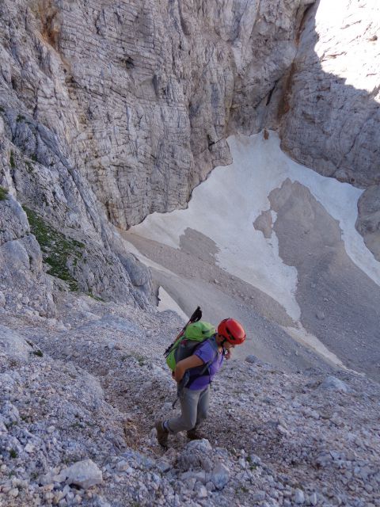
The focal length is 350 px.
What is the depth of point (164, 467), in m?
5.172
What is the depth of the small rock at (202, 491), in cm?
467.6
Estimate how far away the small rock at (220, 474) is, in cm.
498.8
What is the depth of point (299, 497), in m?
4.828
